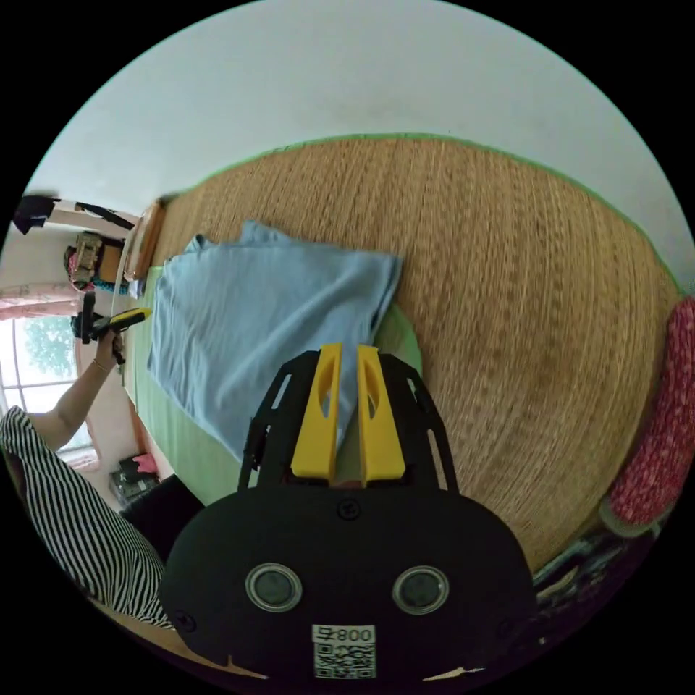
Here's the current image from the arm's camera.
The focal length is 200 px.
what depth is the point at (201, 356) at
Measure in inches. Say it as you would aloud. Twelve inches
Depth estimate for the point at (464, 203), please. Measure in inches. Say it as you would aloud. Seven inches
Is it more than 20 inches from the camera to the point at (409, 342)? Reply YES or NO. NO
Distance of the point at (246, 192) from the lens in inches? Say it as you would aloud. Eleven inches
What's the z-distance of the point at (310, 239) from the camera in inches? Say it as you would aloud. Ten inches
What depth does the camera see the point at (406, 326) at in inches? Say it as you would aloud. Eight inches
